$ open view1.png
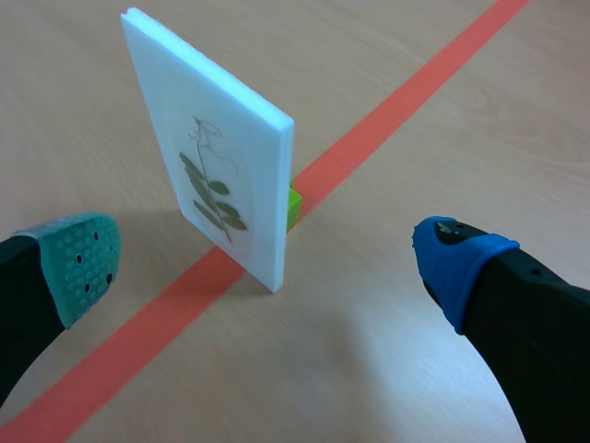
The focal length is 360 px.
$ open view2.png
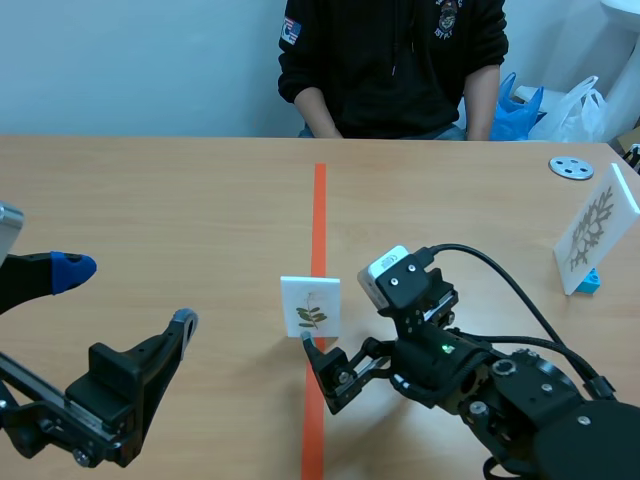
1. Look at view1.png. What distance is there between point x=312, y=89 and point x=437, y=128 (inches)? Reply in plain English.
Around 3.4 in.
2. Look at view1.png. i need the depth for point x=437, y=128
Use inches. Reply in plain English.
Roughly 9.1 in from the viewpoint.
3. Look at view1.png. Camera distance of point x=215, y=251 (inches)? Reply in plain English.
Roughly 7.0 in.
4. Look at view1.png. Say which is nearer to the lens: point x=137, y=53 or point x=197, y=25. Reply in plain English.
Closer: point x=137, y=53
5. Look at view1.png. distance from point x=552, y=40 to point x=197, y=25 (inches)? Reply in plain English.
Somewhere around 11.3 in.
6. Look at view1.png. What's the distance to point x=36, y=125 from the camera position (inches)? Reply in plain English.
About 8.4 in from the camera.
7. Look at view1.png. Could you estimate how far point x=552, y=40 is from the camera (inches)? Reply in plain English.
11.6 in.
